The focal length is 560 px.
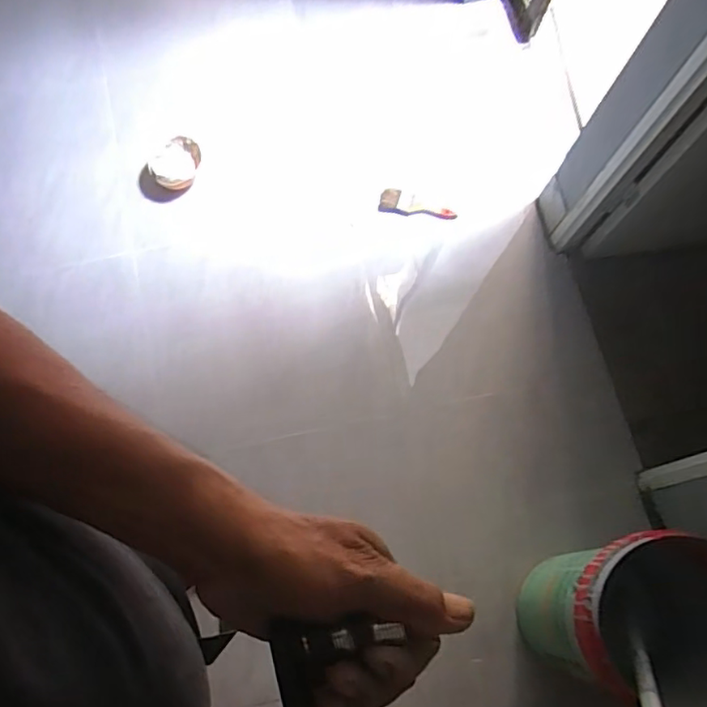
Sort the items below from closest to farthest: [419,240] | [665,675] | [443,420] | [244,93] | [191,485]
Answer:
[191,485] < [665,675] < [443,420] < [419,240] < [244,93]

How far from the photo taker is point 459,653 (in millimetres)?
1190

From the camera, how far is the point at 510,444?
4.895 feet

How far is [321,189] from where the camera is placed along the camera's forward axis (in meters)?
1.682

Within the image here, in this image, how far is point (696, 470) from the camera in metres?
1.273

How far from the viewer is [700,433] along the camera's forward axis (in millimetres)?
1610

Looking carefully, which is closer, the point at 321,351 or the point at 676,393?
the point at 321,351

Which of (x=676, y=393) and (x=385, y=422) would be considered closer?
(x=385, y=422)

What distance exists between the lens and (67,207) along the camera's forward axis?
1480mm

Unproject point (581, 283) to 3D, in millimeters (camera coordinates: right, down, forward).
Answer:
(595, -164, 1729)

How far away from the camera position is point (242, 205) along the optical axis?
1.577 metres

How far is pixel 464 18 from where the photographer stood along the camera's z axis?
1.969 metres

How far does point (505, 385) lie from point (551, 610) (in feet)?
1.976

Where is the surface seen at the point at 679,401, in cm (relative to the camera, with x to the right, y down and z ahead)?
(82.9, 14.9, 165.3)

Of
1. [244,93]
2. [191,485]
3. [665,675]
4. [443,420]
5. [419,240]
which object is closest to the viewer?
[191,485]

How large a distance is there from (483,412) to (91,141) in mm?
1305

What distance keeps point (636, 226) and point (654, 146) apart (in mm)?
246

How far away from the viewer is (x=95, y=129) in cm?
163.8

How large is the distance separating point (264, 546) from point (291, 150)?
163.1 centimetres

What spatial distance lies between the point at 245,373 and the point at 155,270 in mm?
372

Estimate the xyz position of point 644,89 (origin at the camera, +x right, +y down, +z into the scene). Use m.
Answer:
(0.544, -0.493, 1.339)

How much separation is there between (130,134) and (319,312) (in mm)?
771
